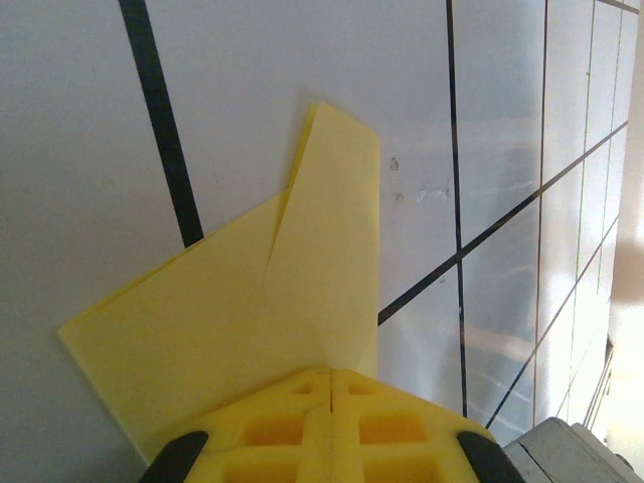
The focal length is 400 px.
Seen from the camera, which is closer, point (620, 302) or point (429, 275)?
point (429, 275)

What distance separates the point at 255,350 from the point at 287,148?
42mm

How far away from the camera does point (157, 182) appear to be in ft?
0.208

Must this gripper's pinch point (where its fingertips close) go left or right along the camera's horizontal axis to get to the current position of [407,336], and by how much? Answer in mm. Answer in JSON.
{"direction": "right", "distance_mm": 26}

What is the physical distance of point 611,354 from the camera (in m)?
0.548

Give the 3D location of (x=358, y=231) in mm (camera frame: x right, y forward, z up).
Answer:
(10, 101, 3)

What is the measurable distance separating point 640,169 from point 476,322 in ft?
1.416

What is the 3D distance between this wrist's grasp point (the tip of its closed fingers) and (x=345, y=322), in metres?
0.017

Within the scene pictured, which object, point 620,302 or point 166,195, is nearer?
point 166,195

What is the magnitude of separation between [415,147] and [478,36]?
56 mm

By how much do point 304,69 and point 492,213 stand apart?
11.6 centimetres

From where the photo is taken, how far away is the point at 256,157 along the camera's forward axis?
3.02 inches

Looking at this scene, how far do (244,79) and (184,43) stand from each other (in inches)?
0.48

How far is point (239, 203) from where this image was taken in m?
0.075

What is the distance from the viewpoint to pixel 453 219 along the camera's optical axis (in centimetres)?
14.1

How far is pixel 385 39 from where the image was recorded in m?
0.101

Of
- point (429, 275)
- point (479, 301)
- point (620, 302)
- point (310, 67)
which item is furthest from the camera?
point (620, 302)

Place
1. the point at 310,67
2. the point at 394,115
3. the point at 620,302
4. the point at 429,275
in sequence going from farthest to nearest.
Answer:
1. the point at 620,302
2. the point at 429,275
3. the point at 394,115
4. the point at 310,67

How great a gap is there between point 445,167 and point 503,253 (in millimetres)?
72

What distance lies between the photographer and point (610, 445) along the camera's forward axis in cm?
59.9

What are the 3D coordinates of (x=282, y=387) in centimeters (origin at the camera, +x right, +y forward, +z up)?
(-0.8, 8.0, -2.9)

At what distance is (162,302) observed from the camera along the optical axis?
66 millimetres

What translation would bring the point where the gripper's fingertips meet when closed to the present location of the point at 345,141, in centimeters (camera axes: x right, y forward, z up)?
(0.5, 0.0, 5.8)

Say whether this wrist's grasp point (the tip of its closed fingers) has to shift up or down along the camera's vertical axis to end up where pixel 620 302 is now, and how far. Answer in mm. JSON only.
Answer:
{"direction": "down", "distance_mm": 43}

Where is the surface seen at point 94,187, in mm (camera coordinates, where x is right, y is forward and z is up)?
(-32, 57, 8)

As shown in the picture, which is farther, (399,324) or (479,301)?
(479,301)

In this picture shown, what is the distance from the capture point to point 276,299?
0.084 m
